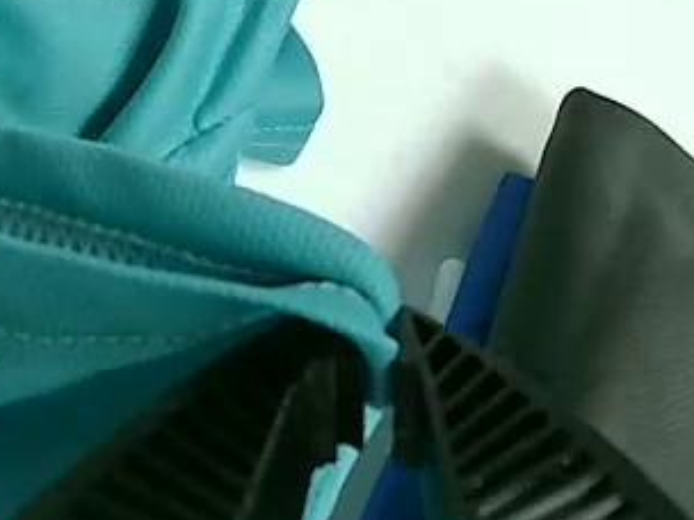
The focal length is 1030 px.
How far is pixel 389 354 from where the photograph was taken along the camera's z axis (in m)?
0.132

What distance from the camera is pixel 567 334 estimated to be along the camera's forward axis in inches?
7.48

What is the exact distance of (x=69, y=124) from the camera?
0.596 feet

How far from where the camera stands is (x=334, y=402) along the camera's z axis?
131mm

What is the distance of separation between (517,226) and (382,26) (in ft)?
0.197

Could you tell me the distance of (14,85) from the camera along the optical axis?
0.179 meters

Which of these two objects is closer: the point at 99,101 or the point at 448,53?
the point at 99,101

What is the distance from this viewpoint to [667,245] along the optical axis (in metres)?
0.206

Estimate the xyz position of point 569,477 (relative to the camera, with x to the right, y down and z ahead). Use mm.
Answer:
(21, 21, 99)

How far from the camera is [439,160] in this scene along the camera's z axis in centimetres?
24.4

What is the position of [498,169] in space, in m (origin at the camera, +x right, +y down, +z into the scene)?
(0.037, -0.022, 0.250)

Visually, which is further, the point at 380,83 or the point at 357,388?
the point at 380,83

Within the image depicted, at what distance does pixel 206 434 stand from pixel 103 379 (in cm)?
4.1

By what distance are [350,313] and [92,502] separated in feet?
0.147

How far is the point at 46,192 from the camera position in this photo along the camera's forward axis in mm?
144

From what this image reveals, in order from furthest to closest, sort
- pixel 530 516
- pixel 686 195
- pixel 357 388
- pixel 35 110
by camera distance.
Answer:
pixel 686 195, pixel 35 110, pixel 357 388, pixel 530 516

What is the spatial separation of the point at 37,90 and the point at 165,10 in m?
0.030

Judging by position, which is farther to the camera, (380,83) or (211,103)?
(380,83)

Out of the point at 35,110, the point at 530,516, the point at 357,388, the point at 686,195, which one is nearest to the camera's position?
the point at 530,516

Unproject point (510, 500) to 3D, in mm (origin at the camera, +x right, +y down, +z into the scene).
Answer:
(15, 22, 97)

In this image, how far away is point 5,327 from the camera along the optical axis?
0.473ft
